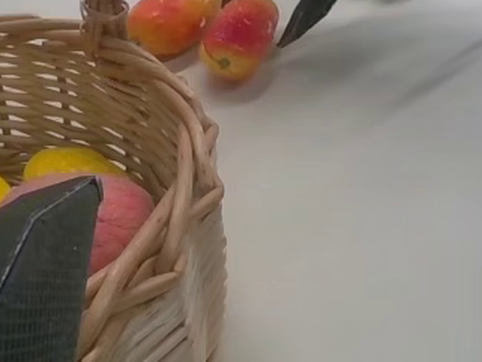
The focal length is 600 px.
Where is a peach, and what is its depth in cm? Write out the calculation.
Position in the image: (237, 42)
Edges: (215, 18), (267, 53)
Span in pixels = √((267 - 215)² + (53 - 18)²) = 63 px
True span ≈ 4.4 cm
Distance from the camera = focal length · true span / span in pixels = 600 · 4.4 / 63 = 41.9 cm
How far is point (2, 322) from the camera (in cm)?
6.5
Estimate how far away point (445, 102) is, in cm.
39.9
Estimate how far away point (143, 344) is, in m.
0.154
